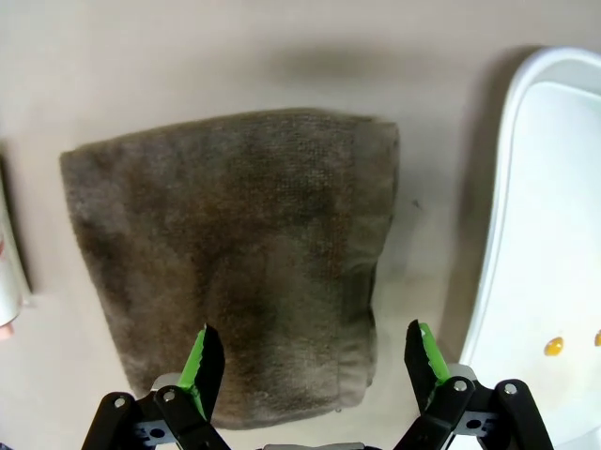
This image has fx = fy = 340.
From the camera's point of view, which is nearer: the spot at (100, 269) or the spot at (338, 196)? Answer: spot at (338, 196)
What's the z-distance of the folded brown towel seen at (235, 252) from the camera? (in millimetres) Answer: 153
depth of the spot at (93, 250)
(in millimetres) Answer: 160
